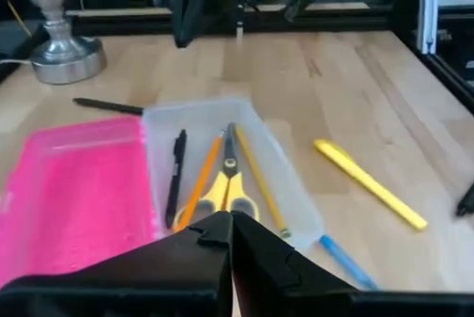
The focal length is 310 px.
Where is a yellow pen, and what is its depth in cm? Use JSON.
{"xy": [328, 149], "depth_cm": 34.8}
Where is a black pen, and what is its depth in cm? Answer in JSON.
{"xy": [180, 141], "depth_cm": 36.7}
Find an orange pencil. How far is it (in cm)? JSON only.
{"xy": [206, 167], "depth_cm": 33.8}
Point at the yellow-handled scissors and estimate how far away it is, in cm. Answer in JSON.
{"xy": [225, 198], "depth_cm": 30.1}
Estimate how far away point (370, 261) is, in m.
0.256
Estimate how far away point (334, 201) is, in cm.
30.5
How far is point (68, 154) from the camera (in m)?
0.375
